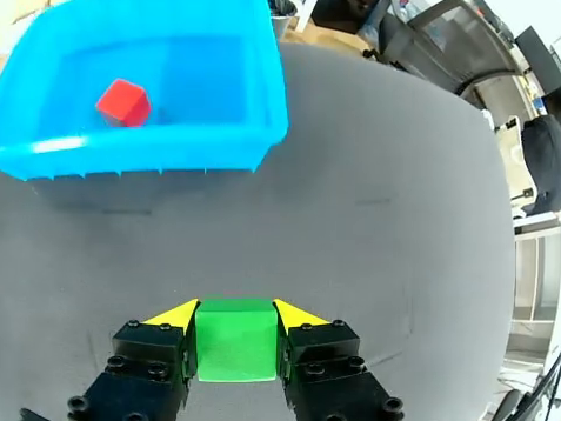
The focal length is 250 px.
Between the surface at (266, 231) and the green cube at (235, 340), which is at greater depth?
The surface at (266, 231).
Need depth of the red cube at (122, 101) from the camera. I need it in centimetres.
14.0 centimetres.
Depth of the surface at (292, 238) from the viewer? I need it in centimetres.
19.0 centimetres.
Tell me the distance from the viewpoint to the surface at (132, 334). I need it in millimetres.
67 millimetres.
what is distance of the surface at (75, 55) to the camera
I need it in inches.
6.1 inches.
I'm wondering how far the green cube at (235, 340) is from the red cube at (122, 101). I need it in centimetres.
17.0 centimetres.
